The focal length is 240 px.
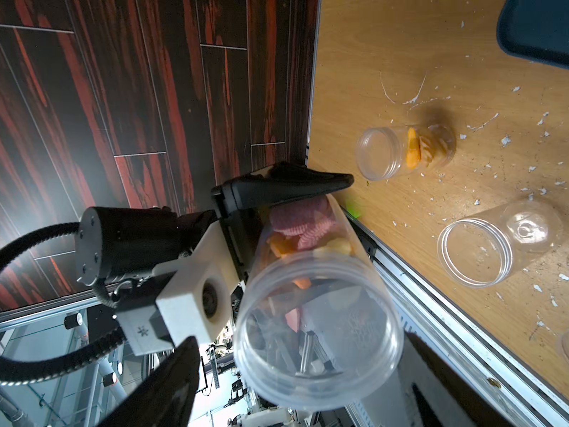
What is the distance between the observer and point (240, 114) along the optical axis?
665mm

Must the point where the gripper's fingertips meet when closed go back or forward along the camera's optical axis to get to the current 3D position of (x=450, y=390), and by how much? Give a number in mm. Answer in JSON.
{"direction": "back", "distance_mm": 30}

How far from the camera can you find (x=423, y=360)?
79mm

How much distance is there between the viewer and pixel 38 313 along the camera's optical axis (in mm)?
703

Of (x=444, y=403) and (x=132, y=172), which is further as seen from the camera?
(x=132, y=172)

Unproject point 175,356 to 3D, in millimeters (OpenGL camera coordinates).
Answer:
(-37, -46, -84)

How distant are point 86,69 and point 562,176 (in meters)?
0.78

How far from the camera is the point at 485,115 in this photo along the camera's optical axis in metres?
0.29

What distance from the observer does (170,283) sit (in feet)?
0.40

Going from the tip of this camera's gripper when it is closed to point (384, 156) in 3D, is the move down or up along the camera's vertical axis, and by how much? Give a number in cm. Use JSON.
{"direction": "up", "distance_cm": 11.6}

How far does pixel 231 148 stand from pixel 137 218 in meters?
0.54

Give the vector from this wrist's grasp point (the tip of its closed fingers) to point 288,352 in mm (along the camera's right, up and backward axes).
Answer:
(-3, -1, 2)

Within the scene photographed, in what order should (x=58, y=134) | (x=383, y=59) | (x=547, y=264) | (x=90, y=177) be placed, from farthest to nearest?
(x=90, y=177) → (x=58, y=134) → (x=383, y=59) → (x=547, y=264)

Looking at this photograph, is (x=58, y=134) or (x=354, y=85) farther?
(x=58, y=134)

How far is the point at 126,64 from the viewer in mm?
522

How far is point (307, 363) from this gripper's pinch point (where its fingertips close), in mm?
6

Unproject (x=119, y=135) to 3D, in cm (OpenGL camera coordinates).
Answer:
(-38.6, 17.2, -57.7)

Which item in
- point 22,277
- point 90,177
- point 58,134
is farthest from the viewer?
point 22,277

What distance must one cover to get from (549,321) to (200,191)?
0.74 m

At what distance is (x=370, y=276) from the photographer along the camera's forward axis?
86mm

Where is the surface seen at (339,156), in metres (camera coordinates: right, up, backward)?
(0.136, 0.130, -0.575)

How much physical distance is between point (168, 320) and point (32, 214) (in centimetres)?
72.0

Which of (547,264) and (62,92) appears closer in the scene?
(547,264)

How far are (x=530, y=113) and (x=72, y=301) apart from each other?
106.3 centimetres

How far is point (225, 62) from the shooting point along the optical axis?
0.59 m

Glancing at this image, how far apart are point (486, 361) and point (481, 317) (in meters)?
0.06

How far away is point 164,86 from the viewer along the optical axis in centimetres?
56.7
